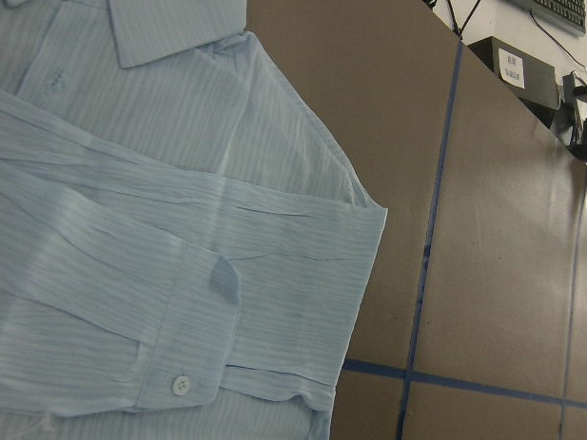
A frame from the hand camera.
Range to the point at (213, 247) in cm?
31.8

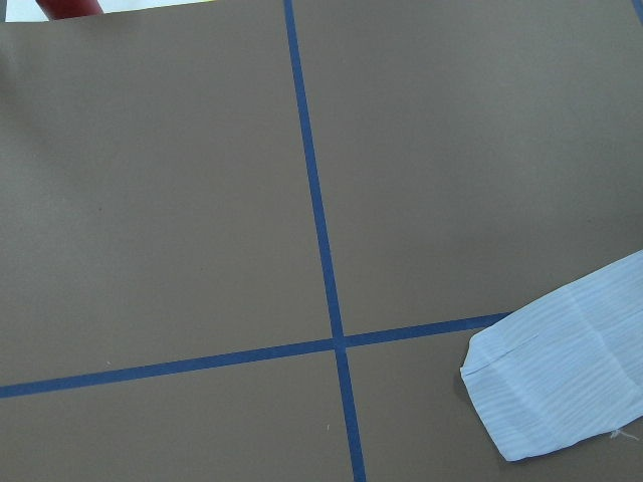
Range to the point at (173, 102) in cm?
49.4

